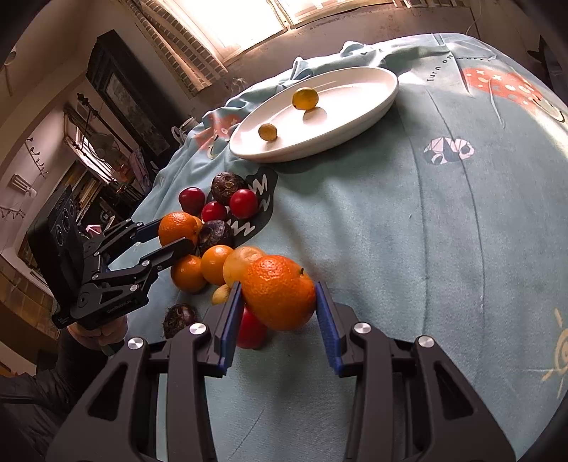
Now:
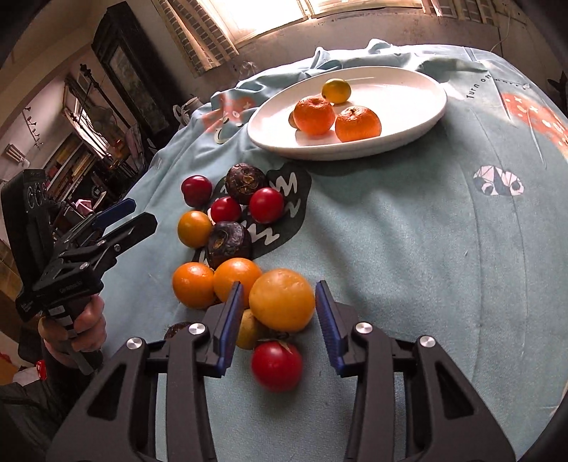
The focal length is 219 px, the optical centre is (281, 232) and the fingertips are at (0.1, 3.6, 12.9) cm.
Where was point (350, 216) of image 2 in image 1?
[305, 202]
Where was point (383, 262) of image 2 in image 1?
[330, 234]
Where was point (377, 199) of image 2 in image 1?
[327, 184]
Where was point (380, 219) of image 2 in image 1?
[328, 199]
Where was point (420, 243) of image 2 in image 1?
[359, 212]
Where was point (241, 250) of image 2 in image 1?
[222, 240]
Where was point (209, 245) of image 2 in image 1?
[199, 240]
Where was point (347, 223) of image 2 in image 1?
[302, 207]
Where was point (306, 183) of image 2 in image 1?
[274, 181]
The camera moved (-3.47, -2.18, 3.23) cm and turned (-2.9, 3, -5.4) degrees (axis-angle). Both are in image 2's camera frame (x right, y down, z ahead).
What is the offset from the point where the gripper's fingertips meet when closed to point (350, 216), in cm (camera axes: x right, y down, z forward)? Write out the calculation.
Match in image 1: (305, 202)
Lens distortion: small
Without the rotation = (305, 202) rotated by (2.9, -3, 5.4) degrees = (297, 193)
Parallax in x = 297 - 350 = -53 px
Pixels from centre = 297 - 281 = 16 px
Depth = (focal length · move right - pixels from centre · move ahead) / parallax = (219 · (-3.47) - 16 · 3.23) / (-53) = (-759.93 - 51.68) / (-53) = -811.61 / (-53) = 15.3 cm
Right of the camera ≈ 5.0 cm
Down from the camera ≈ -1.1 cm
From the fingertips = (right, down, depth) - fingertips = (5.0, -1.1, 15.3) - (0.1, 3.6, 12.9) = (4.9, -4.7, 2.4) cm
Between the fingers? no
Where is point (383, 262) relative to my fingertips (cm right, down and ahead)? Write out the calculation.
Match in image 1: (330, 234)
Lens distortion: too large to triangulate
Depth ≈ 11.9 cm
Right of the camera ≈ 6.1 cm
Down from the camera ≈ 1.8 cm
From the fingertips = (right, down, depth) - fingertips = (6.1, 1.8, 11.9) - (0.1, 3.6, 12.9) = (6.0, -1.8, -1.0) cm
Between the fingers? no
